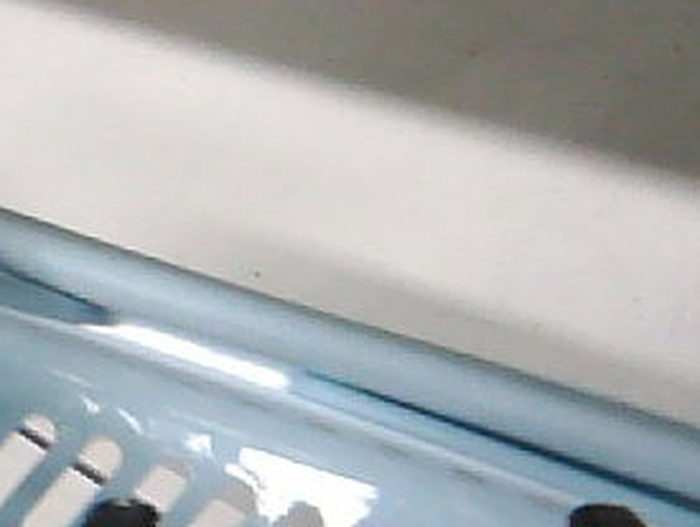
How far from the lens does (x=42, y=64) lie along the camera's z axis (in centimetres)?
55.5

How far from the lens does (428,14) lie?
0.483 metres

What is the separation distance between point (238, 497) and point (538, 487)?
0.180 metres

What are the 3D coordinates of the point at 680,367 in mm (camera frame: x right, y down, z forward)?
(93, 29, 348)

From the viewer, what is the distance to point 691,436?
16.0 centimetres

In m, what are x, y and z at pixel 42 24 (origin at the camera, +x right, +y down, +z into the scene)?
(-0.140, -0.109, 0.573)

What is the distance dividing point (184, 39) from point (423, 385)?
15.52 inches

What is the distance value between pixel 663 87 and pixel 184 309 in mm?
282

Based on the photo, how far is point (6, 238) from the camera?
18.7 centimetres

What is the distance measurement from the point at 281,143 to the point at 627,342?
16.6 centimetres

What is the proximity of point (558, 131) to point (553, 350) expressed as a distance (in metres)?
0.089

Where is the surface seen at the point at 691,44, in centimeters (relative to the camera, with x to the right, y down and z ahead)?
(11.6, -7.4, 42.4)

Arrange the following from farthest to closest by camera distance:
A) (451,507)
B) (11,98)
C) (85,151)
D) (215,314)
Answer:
(11,98)
(85,151)
(451,507)
(215,314)

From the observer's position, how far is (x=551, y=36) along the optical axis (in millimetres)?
450

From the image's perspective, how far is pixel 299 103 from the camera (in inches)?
18.81

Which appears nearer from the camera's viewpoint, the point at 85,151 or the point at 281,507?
the point at 281,507

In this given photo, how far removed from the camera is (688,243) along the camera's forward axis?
37.3 cm

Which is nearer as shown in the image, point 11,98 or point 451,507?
point 451,507

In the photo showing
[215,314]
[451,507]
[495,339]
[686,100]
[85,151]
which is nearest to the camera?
[215,314]

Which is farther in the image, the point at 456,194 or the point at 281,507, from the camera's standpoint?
the point at 456,194

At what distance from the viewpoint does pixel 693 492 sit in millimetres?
154

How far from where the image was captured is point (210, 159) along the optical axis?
47.7 centimetres
